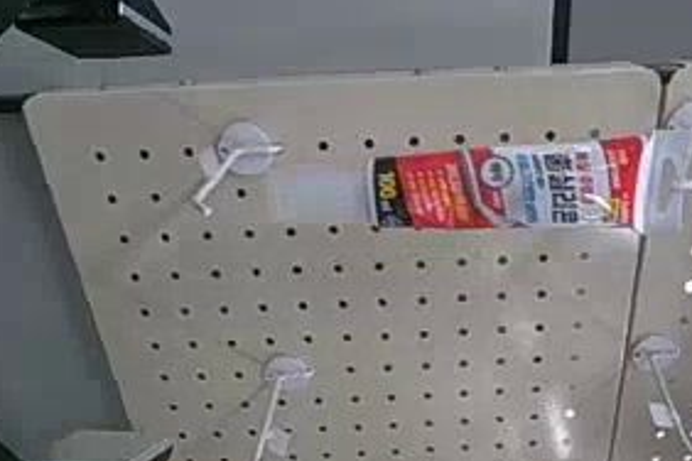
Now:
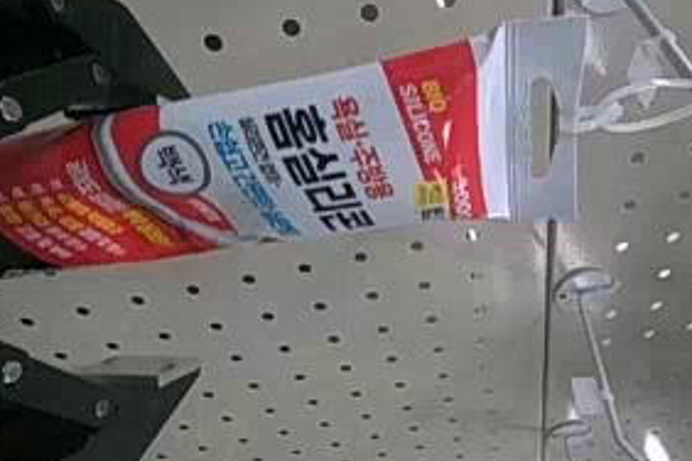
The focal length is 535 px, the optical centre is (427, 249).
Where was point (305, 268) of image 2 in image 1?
[462, 298]
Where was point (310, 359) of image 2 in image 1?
[440, 380]
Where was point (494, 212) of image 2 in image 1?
[637, 223]
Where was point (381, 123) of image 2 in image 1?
[597, 165]
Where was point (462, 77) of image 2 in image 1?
[635, 150]
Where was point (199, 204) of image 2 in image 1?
[496, 196]
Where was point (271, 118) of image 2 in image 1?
[546, 156]
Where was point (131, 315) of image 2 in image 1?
[332, 317]
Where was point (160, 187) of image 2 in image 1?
[486, 181]
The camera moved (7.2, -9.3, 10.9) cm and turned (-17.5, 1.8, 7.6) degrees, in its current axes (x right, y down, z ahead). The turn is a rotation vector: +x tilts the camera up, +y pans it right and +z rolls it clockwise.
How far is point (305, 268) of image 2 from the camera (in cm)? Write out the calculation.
In image 1: (462, 298)
Lens distortion: small
Without the rotation = (462, 298) rotated by (17.5, -1.8, -7.6) degrees = (441, 129)
Parallax in y = 129 - 268 = -139 px
Pixels from centre = 129 - 249 = -120 px
Depth = (focal length · move down - pixels from centre · move ahead) / parallax = (535 · (-9.3) - (-120) · 10.9) / (-139) = (-4975.5 - (-1308)) / (-139) = -3667.5 / (-139) = 26.4 cm
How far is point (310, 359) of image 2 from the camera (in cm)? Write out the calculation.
In image 1: (440, 380)
Lens distortion: small
Without the rotation = (440, 380) rotated by (17.5, -1.8, -7.6) degrees = (429, 213)
Parallax in y = 213 - 359 = -146 px
Pixels from centre = 213 - 249 = -36 px
Depth = (focal length · move down - pixels from centre · move ahead) / parallax = (535 · (-9.3) - (-36) · 10.9) / (-146) = (-4975.5 - (-392.4)) / (-146) = -4583.1 / (-146) = 31.4 cm
